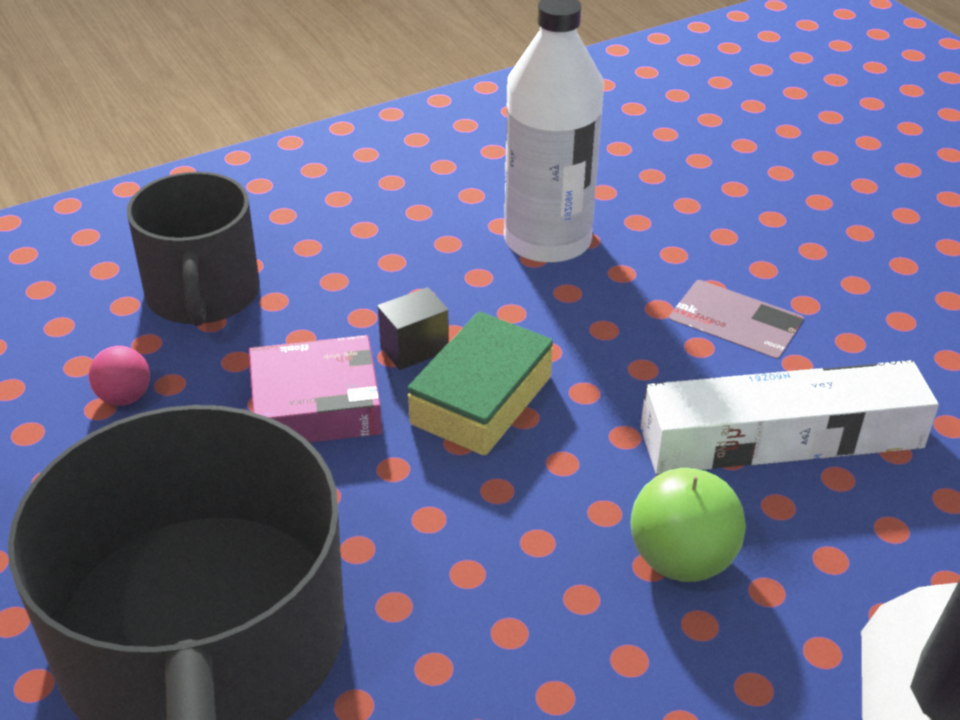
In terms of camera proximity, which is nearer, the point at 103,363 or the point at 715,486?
the point at 715,486

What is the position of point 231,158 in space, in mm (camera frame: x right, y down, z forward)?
(-213, -173, 1103)

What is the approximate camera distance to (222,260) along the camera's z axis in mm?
911

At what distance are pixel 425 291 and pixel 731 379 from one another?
0.22 metres

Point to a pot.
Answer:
(183, 567)

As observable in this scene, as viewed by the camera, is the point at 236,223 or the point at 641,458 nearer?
the point at 641,458

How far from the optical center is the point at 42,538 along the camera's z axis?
2.313 feet

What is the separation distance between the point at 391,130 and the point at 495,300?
0.25 meters

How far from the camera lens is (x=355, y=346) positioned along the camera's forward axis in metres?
0.88

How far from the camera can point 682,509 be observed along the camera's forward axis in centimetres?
72.9

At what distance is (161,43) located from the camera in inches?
125.83

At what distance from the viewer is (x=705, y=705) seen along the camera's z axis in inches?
27.62

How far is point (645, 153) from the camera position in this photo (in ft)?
3.65

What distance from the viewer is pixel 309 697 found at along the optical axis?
2.302 feet

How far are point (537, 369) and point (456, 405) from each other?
0.07 metres

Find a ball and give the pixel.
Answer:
(119, 375)

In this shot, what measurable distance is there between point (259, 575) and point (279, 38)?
265.6 centimetres

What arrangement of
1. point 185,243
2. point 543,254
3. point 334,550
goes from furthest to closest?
point 543,254 → point 185,243 → point 334,550

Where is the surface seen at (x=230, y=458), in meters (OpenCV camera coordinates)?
(-0.147, 0.058, 0.760)
